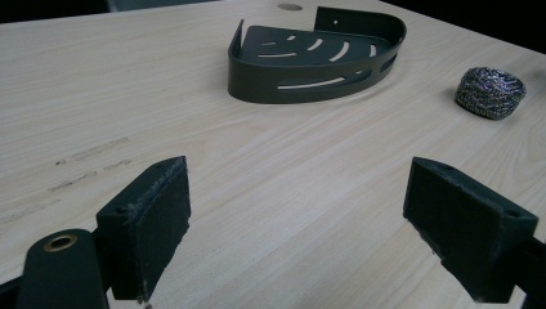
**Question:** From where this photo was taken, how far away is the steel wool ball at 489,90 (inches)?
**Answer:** About 11.2 in.

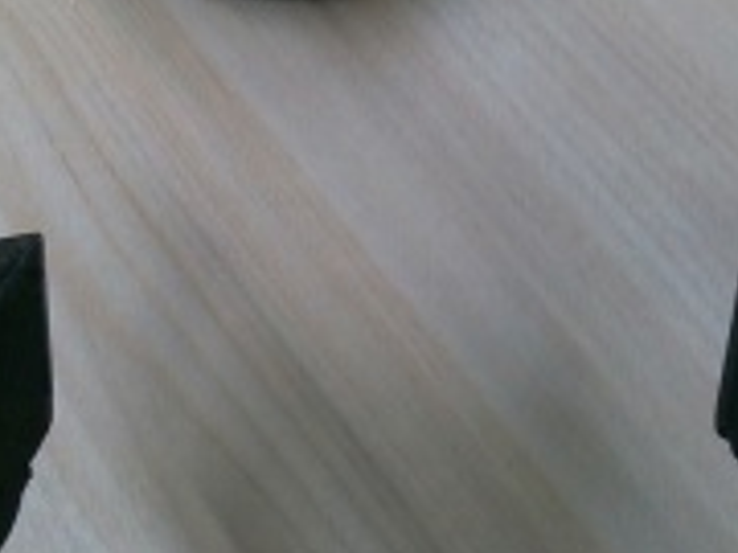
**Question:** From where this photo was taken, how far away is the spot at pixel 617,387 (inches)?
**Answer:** About 5.1 in.

